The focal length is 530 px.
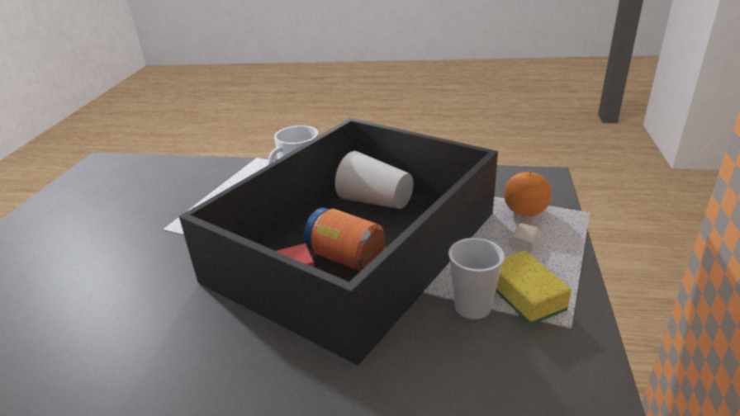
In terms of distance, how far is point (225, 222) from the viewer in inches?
31.36

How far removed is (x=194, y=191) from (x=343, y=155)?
1.006ft

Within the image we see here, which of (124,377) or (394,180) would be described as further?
(394,180)

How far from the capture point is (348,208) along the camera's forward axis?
0.951m

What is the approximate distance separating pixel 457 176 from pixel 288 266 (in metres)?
0.394

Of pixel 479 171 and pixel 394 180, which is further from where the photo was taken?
pixel 394 180

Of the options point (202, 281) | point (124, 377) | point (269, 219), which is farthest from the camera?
point (269, 219)

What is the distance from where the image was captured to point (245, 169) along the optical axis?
1.109 metres

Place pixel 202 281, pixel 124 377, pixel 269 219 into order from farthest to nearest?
pixel 269 219
pixel 202 281
pixel 124 377

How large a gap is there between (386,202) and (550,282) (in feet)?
1.017

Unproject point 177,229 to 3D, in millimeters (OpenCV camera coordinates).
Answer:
(-338, 38, 926)

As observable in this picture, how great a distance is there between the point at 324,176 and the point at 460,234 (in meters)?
0.291

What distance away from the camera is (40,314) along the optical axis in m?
0.758

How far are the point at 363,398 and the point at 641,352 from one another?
123.3 centimetres

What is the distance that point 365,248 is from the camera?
0.759 m

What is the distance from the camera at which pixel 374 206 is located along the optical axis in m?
0.951

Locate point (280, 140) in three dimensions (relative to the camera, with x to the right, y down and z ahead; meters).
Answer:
(-0.183, -0.137, 1.079)

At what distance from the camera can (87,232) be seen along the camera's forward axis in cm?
93.8

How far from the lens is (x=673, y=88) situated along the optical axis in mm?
2454

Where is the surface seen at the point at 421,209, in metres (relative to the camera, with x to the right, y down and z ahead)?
(0.091, 0.002, 0.936)

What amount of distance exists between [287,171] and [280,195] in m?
0.042

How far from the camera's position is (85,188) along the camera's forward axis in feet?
3.538
